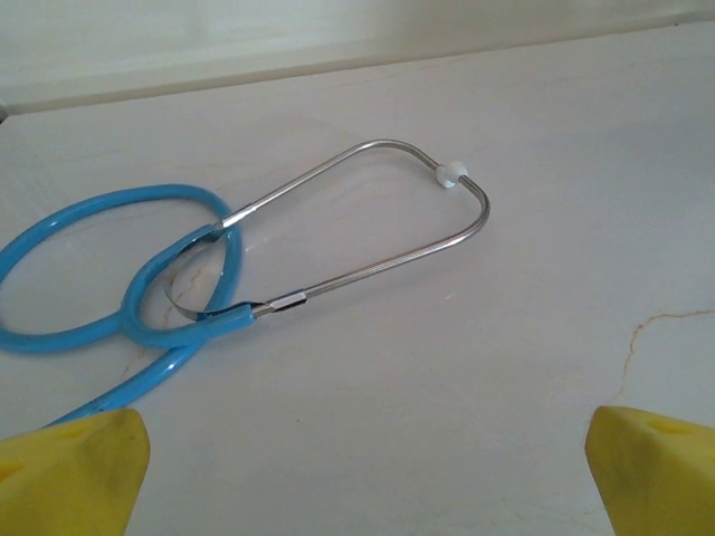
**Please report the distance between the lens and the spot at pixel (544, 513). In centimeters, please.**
14 centimeters.

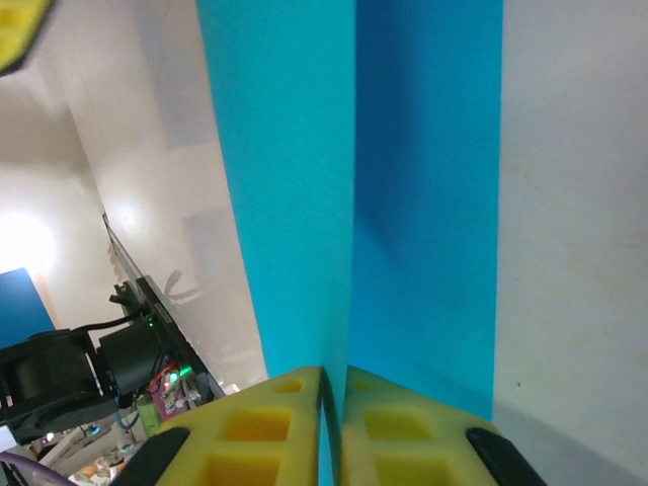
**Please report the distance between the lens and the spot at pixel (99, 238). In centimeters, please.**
65 centimeters.

